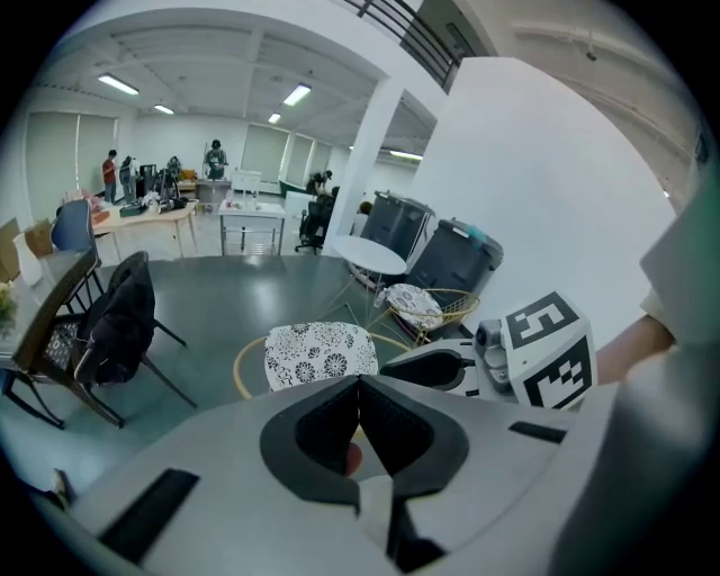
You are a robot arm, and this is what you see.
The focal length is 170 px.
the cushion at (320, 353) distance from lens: 60 cm
